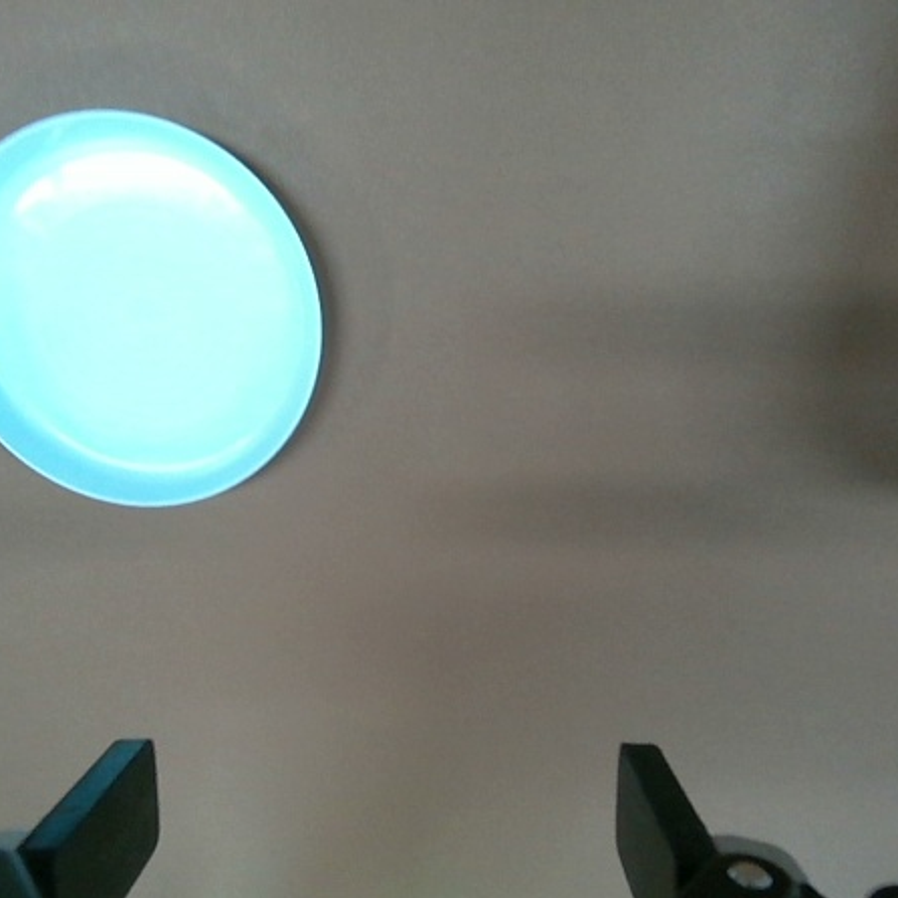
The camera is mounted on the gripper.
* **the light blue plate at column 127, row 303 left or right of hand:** left
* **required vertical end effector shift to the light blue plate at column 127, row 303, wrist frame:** 5 in up
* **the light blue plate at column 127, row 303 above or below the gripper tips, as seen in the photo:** above
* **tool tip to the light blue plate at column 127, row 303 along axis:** 9 in
